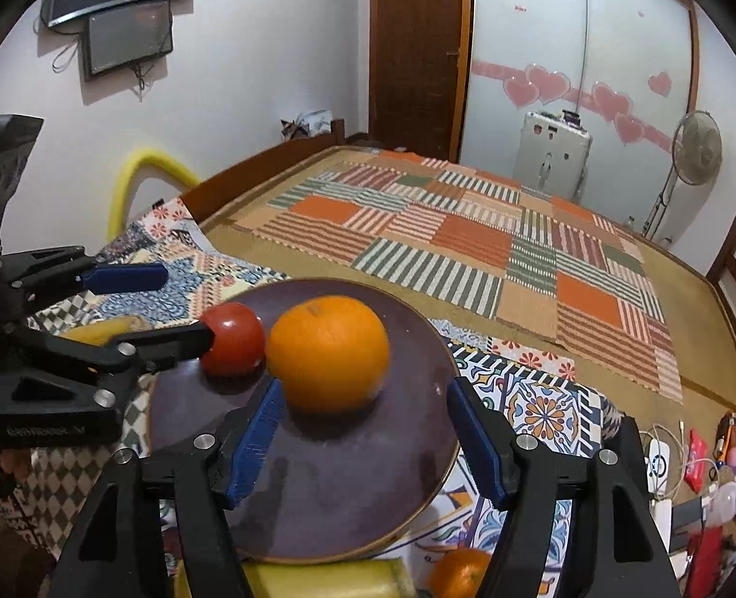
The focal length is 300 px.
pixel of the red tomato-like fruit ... column 233, row 338
